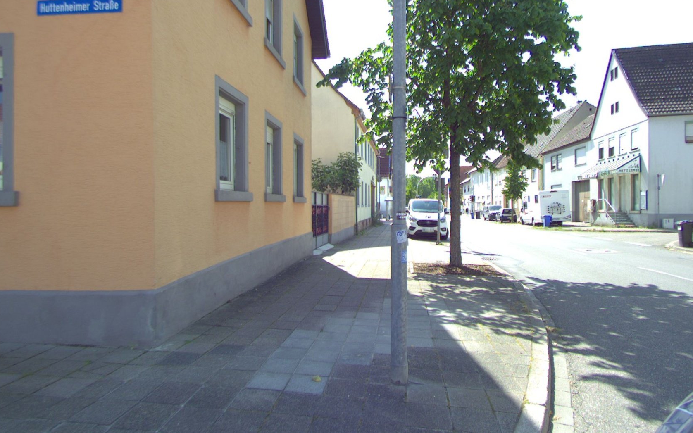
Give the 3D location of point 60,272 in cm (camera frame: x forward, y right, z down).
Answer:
(415, -281, 53)

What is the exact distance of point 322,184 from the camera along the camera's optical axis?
20.4 m

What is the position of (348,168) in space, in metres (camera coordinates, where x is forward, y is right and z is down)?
(19.96, 0.09, -2.24)

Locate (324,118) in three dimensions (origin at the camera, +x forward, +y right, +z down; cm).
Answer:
(2187, -116, -503)

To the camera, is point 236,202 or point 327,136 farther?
point 327,136

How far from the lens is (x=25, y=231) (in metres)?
4.18

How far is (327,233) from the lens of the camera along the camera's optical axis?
15338 mm

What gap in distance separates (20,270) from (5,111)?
5.01 ft

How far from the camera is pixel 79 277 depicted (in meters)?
4.14

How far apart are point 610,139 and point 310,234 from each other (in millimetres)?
28806

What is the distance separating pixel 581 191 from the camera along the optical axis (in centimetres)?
3645

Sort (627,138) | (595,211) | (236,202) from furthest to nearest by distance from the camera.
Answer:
(595,211) > (627,138) > (236,202)

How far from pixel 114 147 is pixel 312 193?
8.86 m

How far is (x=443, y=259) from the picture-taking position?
36.5 ft

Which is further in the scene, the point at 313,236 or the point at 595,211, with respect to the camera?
the point at 595,211

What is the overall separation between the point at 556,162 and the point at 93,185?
44.3 meters

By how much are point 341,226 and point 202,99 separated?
1291 cm

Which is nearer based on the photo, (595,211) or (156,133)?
(156,133)

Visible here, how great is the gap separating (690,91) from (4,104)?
109ft

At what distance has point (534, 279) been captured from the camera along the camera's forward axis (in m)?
8.78

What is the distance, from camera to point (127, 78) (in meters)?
4.06

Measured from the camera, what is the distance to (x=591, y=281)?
8490 mm

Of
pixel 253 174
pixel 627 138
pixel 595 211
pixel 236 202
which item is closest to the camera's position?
pixel 236 202
